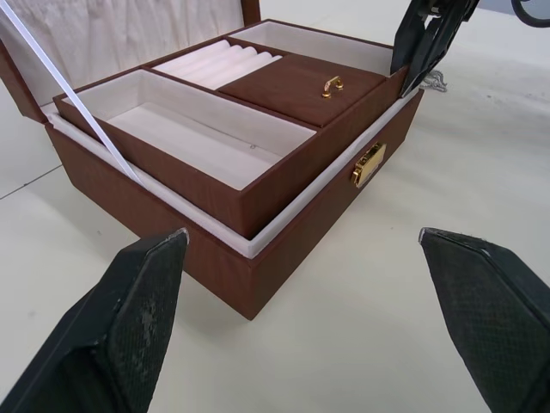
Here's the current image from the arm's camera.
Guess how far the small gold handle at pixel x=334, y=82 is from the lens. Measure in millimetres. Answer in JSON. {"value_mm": 249}
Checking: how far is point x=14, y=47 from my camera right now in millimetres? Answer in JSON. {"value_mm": 200}
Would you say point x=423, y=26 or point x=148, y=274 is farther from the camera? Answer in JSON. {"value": "point x=423, y=26"}
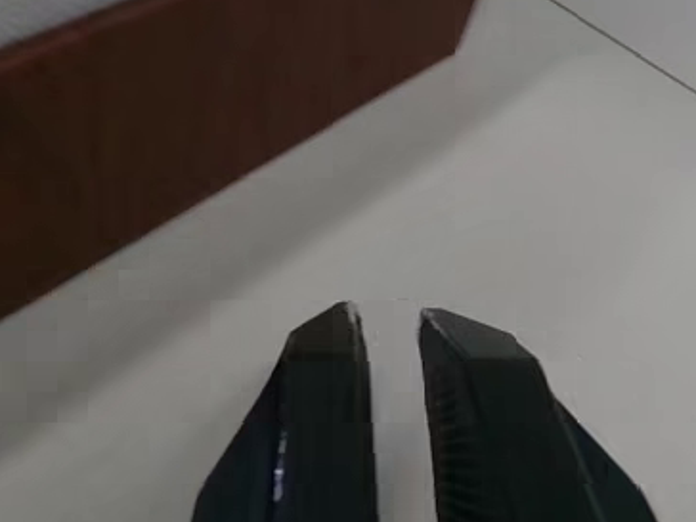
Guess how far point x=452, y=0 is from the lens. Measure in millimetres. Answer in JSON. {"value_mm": 160}
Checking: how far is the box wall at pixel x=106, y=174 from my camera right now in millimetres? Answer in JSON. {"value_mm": 115}
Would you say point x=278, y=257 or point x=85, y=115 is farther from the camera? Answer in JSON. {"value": "point x=278, y=257"}
